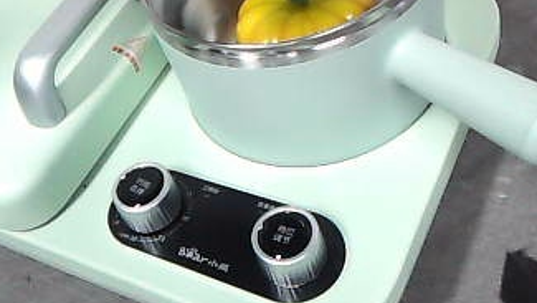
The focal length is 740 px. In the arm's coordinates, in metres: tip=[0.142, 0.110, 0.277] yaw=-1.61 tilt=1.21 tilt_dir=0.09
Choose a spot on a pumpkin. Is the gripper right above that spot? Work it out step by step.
Pumpkin: pixel (306, 4)
Spot straight below the gripper: below the picture
Error right in the picture ≈ 0.000 m
Error up in the picture ≈ 0.260 m
Picture right, in the arm's axes = (cos(yaw), sin(yaw)) = (cos(-1.61), sin(-1.61)) = (-0.039, -0.999)
Picture up, in the arm's axes = (-sin(yaw), cos(yaw)) = (0.999, -0.039)
Move = error right · picture right + error up · picture up = 0.000 · (-0.039, -0.999) + 0.260 · (0.999, -0.039) = (0.260, -0.010) m
Goal = tip + move = (0.142, 0.110) + (0.260, -0.010) = (0.402, 0.100) m
Distance to move = √(0.260² + (-0.010)²) = 0.260 m
Lined up (within 0.02 m)? 0.260 ≥ 0.02, so no
